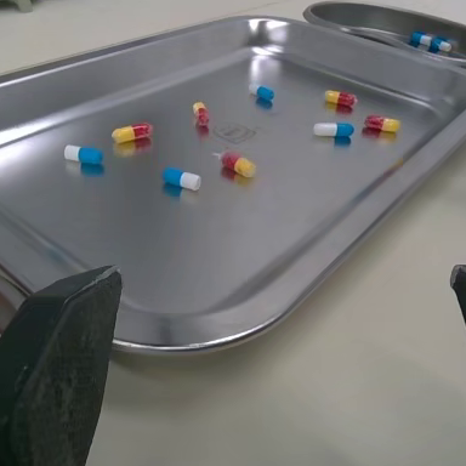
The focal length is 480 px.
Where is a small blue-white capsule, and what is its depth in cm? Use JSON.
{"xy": [84, 155], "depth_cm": 23.5}
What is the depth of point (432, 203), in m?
0.232
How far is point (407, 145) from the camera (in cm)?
27.6
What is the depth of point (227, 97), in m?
0.313
